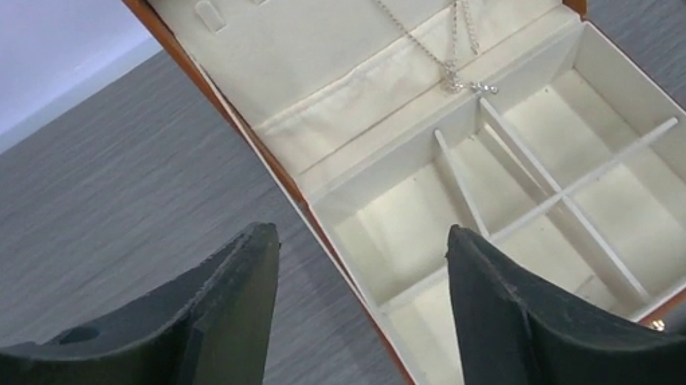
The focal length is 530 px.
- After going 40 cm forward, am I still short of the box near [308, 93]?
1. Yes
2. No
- 2. No
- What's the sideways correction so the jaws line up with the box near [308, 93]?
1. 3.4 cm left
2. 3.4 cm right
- 1. 3.4 cm left
